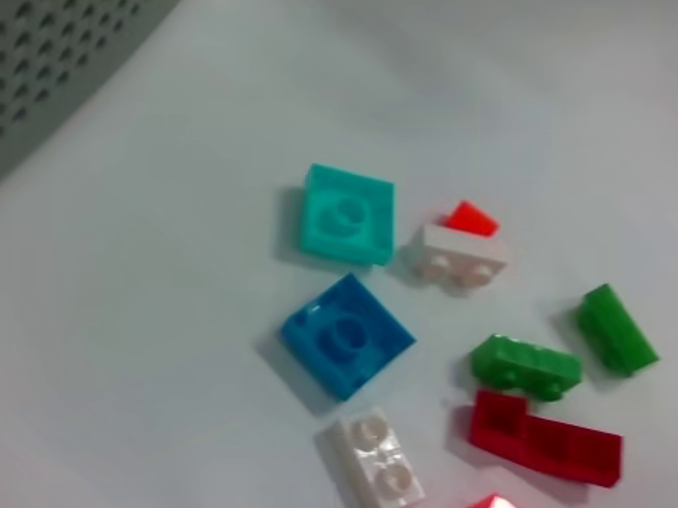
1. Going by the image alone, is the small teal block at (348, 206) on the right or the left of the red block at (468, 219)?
Left
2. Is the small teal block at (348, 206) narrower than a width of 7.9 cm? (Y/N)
Y
